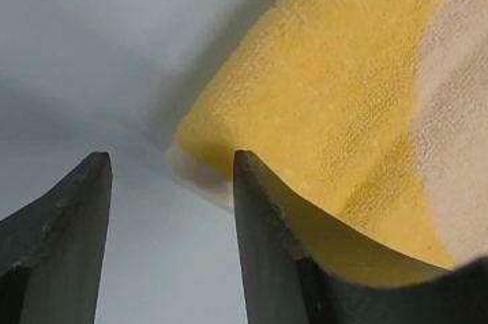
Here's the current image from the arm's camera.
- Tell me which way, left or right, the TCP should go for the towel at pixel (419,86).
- Right
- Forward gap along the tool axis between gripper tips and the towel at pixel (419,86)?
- 36 millimetres
